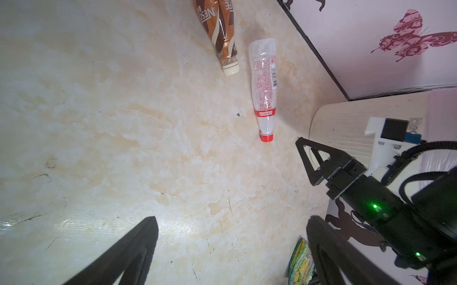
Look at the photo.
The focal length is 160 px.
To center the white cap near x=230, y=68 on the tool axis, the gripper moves 0.4 centimetres to the right and 5.9 centimetres up.
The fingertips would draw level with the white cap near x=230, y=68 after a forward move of 26.1 centimetres.
